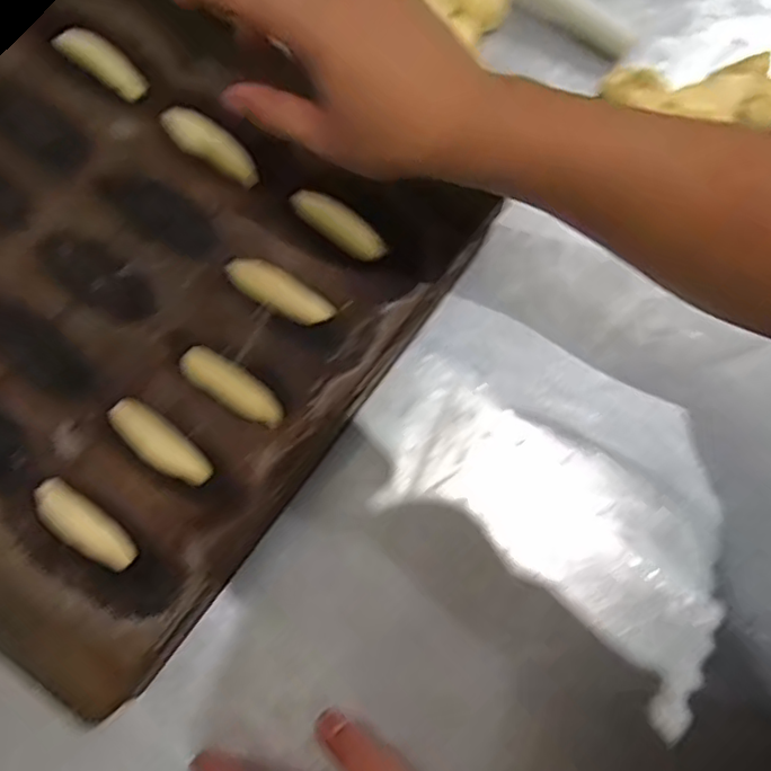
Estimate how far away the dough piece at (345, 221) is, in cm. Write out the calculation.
Edges: (297, 192), (383, 257)
Actual size ~ 7.1 cm
Apparent size = sqrt((383 - 297)**2 + (257 - 192)**2) = 108 px
Focal length ~ 670 px
Depth = focal length * actual size / apparent size = 670 * 7.1 / 108 = 44.0 cm
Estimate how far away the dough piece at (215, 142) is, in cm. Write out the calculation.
Edges: (160, 115), (257, 172)
Actual size ~ 7.7 cm
Apparent size = sqrt((257 - 160)**2 + (172 - 115)**2) = 113 px
Depth = focal length * actual size / apparent size = 670 * 7.7 / 113 = 45.7 cm
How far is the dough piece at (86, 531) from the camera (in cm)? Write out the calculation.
Edges: (35, 489), (132, 564)
Actual size ~ 7.2 cm
Apparent size = sqrt((132 - 35)**2 + (564 - 489)**2) = 123 px
Depth = focal length * actual size / apparent size = 670 * 7.2 / 123 = 39.2 cm
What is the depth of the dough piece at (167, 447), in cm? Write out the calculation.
Edges: (114, 405), (204, 484)
Actual size ~ 7.3 cm
Apparent size = sqrt((204 - 114)**2 + (484 - 405)**2) = 120 px
Depth = focal length * actual size / apparent size = 670 * 7.3 / 120 = 40.8 cm
